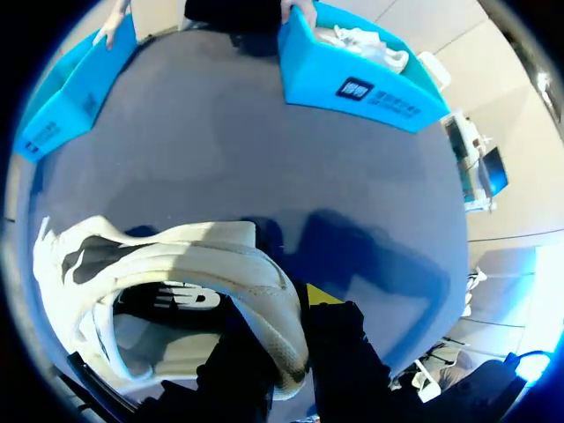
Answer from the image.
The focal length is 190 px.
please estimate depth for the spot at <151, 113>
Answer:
about 20.9 centimetres
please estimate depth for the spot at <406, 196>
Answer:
about 34.9 centimetres
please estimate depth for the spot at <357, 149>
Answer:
about 32.0 centimetres
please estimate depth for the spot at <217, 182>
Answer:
about 23.8 centimetres
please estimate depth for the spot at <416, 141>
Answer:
about 39.9 centimetres
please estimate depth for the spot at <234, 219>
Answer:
about 24.0 centimetres
